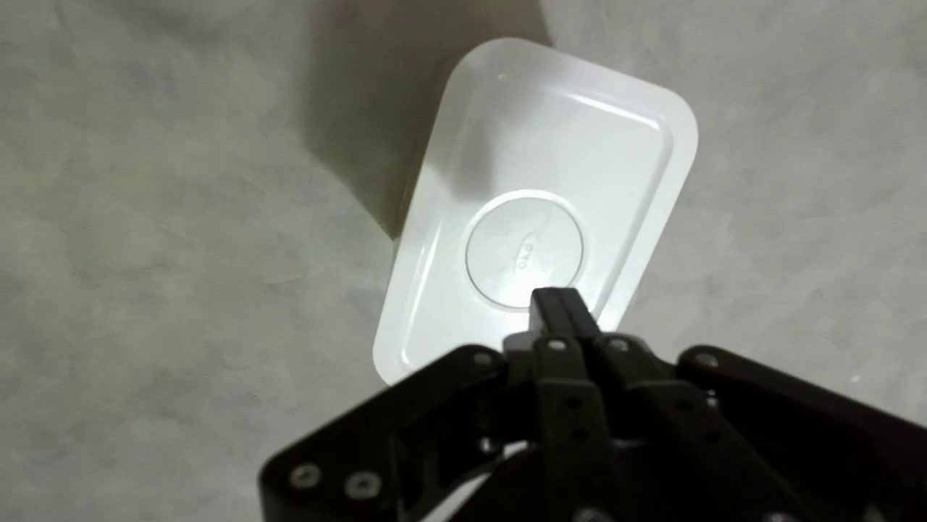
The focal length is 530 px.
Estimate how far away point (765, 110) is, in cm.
37.8
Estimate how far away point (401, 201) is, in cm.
38.0
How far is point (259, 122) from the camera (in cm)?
35.0
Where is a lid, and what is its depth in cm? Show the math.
Position in the image: (579, 159)
Edge pixels: (412, 197), (643, 272)
Size in pixels = √((643 − 412)² + (272 − 197)²) = 243 px
Real size ≈ 10.4 cm
Distance = focal length × real size ÷ size in pixels = 530 × 10.4 ÷ 243 = 22.7 cm
